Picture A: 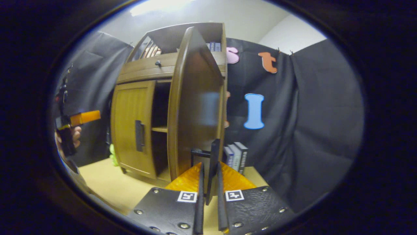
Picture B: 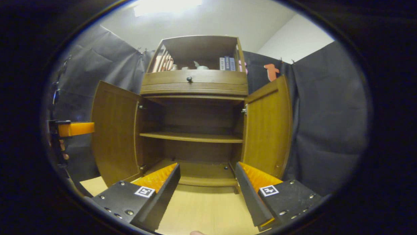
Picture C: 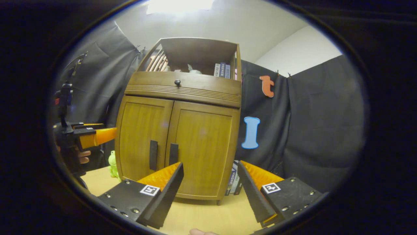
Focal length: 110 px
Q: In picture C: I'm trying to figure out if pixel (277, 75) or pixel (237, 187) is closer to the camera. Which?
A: For pixel (277, 75) versus pixel (237, 187), closer to the camera is pixel (237, 187).
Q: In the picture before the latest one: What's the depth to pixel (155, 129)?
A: Pixel (155, 129) sits 69.0cm from the camera.
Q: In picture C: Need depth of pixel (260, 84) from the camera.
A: Pixel (260, 84) appears at a camera distance of 89.5cm.
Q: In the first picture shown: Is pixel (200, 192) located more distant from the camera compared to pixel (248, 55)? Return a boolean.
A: False
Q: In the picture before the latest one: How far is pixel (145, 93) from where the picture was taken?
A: Pixel (145, 93) is at a depth of 47.9cm.
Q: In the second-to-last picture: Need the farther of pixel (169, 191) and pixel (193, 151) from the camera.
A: Comparing how far pixel (169, 191) and pixel (193, 151) are from the camera, the farther is pixel (193, 151).
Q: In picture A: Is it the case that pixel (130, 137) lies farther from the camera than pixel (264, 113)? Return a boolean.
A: False
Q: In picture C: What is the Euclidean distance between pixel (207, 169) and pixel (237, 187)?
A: Taking depth into account, pixel (207, 169) and pixel (237, 187) are 36.8cm apart.
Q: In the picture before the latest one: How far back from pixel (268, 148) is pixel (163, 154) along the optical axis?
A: Taking pixel (268, 148) as the reference, pixel (163, 154) is farther away by 52.4cm.
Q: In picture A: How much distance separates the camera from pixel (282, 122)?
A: The estimated depth of pixel (282, 122) from the camera is 72.7cm.
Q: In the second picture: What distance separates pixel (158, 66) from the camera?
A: Pixel (158, 66) is at a depth of 65.4cm.
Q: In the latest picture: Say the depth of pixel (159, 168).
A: The depth of pixel (159, 168) is 36.2cm.
